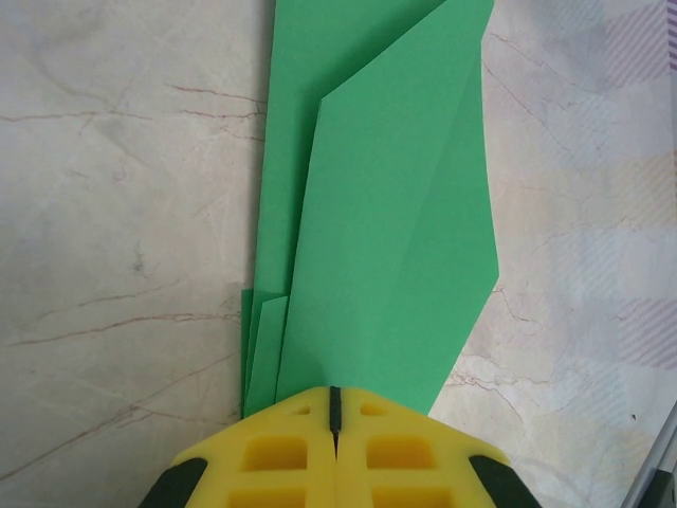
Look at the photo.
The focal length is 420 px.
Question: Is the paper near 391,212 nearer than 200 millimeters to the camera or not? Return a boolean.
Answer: true

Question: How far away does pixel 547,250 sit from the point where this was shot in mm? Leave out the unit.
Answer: 191

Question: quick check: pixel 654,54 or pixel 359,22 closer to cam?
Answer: pixel 359,22

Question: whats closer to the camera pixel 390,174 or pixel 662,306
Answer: pixel 390,174

